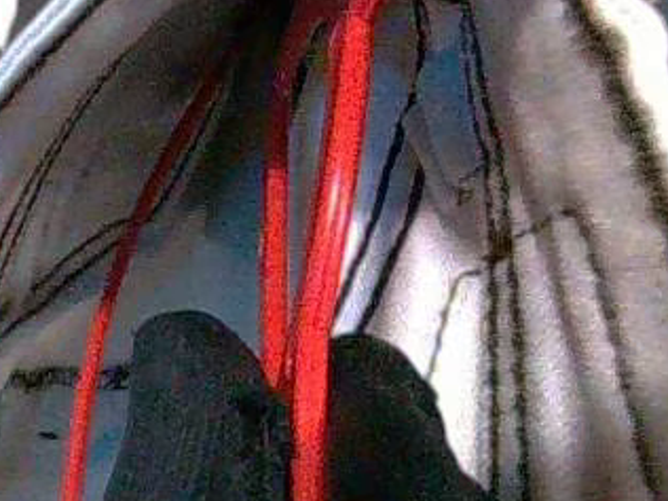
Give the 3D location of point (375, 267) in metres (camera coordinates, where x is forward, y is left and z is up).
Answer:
(0.120, -0.005, -0.003)

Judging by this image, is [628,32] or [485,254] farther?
[485,254]

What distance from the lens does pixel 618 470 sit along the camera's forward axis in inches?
3.03

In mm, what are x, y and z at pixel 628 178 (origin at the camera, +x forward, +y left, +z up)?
(72, -23, 5)

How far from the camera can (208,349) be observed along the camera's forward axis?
0.262 feet

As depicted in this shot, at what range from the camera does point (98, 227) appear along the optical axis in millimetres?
123

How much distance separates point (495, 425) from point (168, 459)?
0.04 meters

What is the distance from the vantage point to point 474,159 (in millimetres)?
97

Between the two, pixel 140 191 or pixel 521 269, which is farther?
pixel 140 191

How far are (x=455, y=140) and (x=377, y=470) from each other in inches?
1.71

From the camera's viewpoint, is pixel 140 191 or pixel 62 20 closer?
pixel 62 20

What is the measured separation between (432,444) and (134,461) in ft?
0.08

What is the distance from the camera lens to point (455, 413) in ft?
0.33

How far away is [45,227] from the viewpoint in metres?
0.11

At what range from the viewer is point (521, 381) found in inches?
3.58

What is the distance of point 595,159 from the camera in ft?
0.24

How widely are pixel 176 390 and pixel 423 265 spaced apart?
0.155ft
